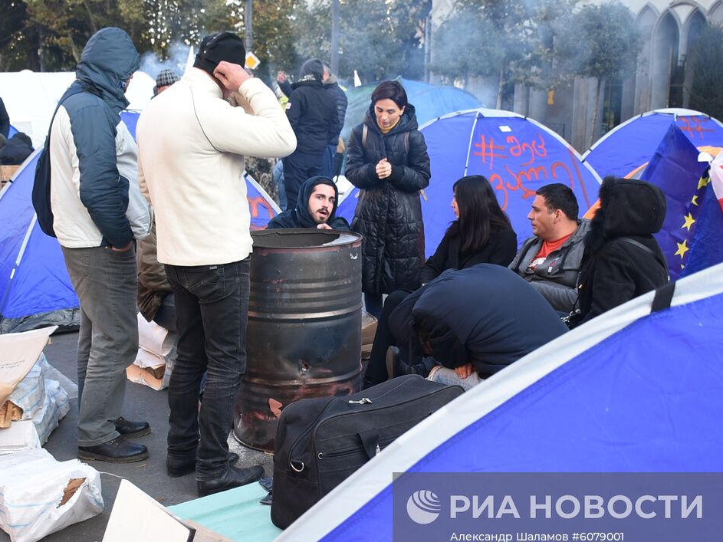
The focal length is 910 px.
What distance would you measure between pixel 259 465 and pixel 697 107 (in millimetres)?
17115

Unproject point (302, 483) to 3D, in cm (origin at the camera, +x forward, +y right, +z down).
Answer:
(291, -19, 68)

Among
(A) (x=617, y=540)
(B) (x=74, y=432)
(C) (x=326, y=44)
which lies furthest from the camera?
(C) (x=326, y=44)

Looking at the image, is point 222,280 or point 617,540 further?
point 222,280

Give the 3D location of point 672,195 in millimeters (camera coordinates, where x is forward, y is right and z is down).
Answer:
(6484, 2262, -546)

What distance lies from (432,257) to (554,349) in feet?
10.3

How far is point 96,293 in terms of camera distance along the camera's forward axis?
13.5 ft

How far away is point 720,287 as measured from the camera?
2001 mm

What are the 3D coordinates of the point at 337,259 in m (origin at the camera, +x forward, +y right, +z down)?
(4.12, -0.11, -0.05)

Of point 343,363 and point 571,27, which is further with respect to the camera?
point 571,27

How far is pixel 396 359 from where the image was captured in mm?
4444

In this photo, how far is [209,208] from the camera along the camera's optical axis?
3.58 m

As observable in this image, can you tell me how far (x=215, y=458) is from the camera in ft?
12.5

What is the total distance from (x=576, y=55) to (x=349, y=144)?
16.7 metres

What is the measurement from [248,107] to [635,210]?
166 centimetres

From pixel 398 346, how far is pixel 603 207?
1272 millimetres

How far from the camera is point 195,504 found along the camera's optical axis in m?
3.23

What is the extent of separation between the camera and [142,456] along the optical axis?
428cm

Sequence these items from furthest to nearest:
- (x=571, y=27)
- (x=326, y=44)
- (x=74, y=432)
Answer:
(x=326, y=44), (x=571, y=27), (x=74, y=432)

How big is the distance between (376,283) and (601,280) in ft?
6.25

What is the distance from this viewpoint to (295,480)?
9.59ft

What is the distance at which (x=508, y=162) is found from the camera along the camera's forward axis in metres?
8.26

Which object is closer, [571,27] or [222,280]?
[222,280]
